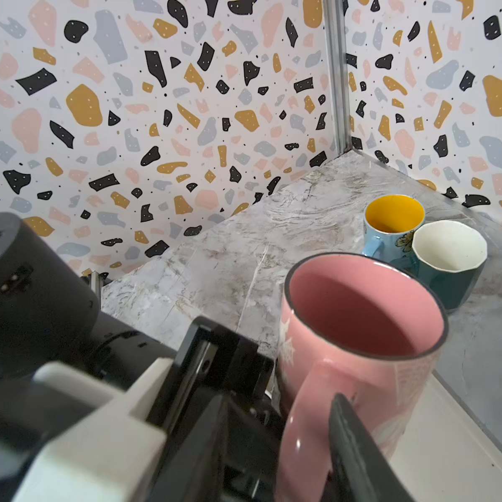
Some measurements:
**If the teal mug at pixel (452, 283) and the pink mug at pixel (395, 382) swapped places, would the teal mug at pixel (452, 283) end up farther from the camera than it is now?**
no

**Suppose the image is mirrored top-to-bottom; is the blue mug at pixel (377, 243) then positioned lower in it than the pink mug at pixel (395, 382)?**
yes

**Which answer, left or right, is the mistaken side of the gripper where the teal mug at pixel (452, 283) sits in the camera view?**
left

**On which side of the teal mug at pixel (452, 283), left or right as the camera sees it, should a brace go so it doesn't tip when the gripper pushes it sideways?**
right

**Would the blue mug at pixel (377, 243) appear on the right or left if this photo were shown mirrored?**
left

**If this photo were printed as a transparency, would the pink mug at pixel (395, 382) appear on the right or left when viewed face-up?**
right

